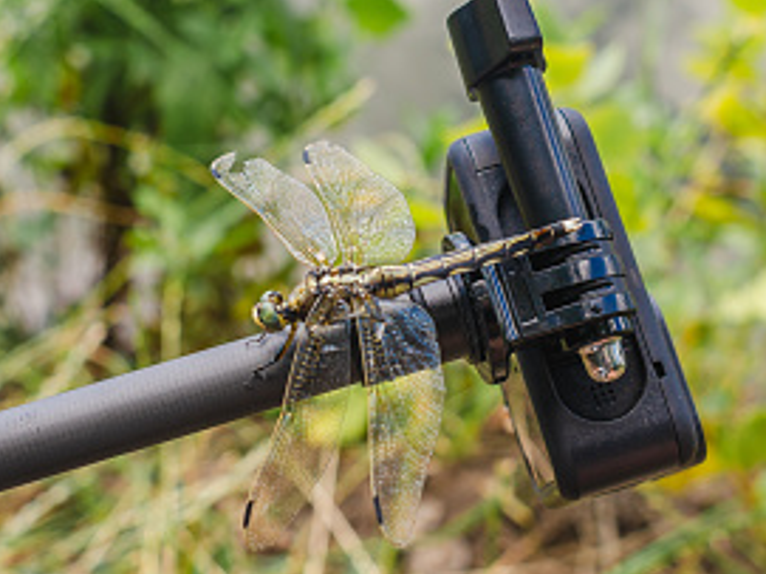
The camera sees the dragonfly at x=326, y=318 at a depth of 22.1 centimeters.
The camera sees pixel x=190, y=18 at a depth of 60.5 centimeters.
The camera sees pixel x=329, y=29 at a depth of 65.7 centimeters.
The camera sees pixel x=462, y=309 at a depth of 19.7 centimeters.
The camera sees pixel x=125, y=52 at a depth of 61.7 centimeters.
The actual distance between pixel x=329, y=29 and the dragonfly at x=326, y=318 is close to 45.7 centimeters.
